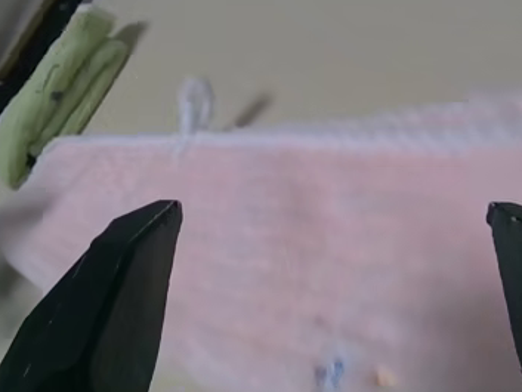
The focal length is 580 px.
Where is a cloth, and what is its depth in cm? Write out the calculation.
Location: (64, 92)
Edge pixels: (1, 178), (115, 21)
Size in the image = √((115 − 1)² + (178 − 21)²) = 194 px
Actual size ≈ 21.1 cm
Depth = focal length × actual size / size in the image = 580 × 21.1 / 194 = 63.1 cm
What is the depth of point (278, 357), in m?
0.220
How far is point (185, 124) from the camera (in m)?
0.375
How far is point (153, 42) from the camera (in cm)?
53.4
